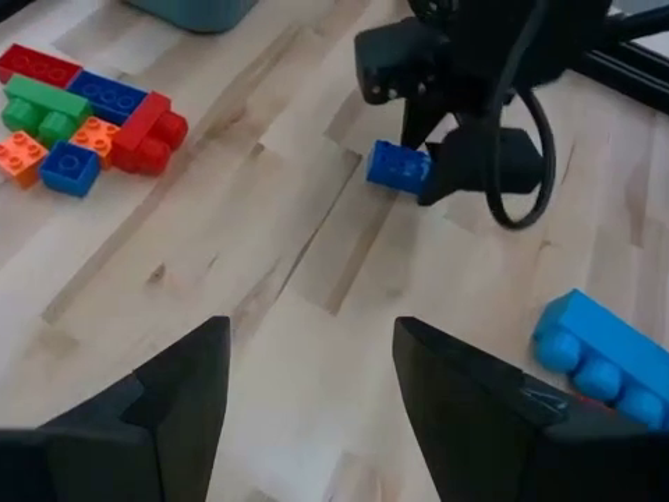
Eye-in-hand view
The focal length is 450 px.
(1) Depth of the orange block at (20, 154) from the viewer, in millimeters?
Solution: 336
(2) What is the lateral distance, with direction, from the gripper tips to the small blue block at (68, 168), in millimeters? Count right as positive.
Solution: -167
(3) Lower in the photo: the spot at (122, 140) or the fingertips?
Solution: the fingertips
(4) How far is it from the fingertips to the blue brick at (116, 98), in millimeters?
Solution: 337
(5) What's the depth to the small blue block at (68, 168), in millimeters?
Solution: 343
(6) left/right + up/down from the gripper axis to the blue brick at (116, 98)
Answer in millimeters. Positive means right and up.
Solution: (-142, +50)
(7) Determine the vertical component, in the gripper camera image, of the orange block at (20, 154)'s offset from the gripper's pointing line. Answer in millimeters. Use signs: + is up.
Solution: +12
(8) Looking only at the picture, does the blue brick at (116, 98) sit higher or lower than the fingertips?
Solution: higher
